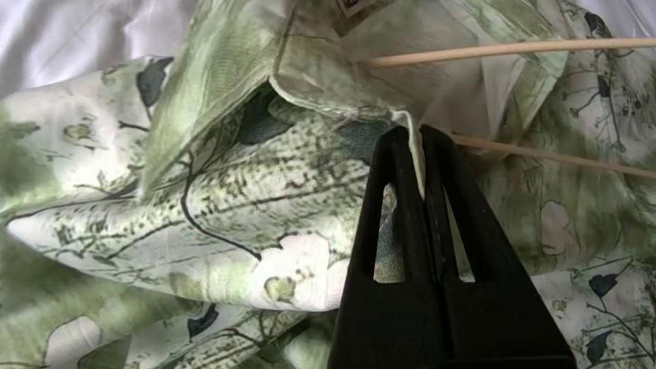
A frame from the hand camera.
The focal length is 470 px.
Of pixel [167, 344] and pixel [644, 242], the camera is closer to pixel [167, 344].
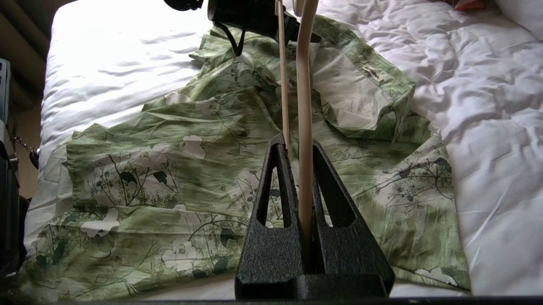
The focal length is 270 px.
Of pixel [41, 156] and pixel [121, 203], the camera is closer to pixel [121, 203].
